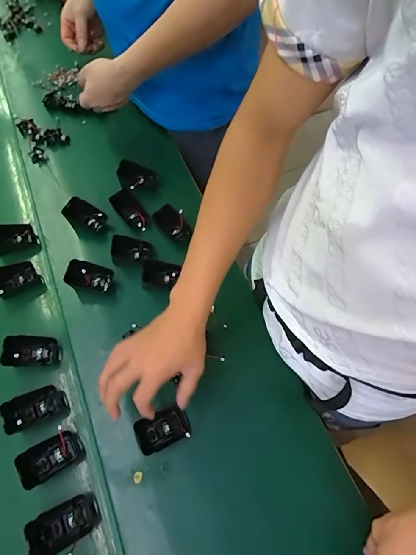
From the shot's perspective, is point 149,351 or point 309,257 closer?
point 309,257

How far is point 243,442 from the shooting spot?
1.636ft

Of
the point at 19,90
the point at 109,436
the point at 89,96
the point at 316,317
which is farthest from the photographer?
the point at 19,90

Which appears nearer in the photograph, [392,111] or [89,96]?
[392,111]

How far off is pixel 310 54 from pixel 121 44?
42.7 centimetres

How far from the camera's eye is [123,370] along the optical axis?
0.384 metres

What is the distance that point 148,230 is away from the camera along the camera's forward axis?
0.584 meters

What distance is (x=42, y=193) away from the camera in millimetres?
609

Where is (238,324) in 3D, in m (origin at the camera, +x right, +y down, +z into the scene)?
(0.048, 0.074, 0.526)

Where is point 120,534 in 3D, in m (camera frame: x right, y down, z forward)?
(-0.105, 0.310, 0.402)

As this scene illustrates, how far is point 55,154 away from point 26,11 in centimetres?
50.8

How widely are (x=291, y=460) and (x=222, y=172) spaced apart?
1.410ft

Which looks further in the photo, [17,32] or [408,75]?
[17,32]

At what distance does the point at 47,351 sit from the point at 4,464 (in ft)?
1.498

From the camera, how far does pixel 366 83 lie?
0.700 ft

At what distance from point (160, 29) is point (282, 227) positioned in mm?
352

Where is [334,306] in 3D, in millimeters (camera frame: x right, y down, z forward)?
(113, 26, 298)

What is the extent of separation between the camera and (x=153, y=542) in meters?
0.400

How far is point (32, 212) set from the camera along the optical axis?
613mm

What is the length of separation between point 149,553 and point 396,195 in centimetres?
46.0

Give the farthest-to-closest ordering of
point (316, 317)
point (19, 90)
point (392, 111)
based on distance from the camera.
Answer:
point (19, 90)
point (316, 317)
point (392, 111)

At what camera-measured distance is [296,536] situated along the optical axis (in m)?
0.463

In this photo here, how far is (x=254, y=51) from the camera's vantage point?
0.584m
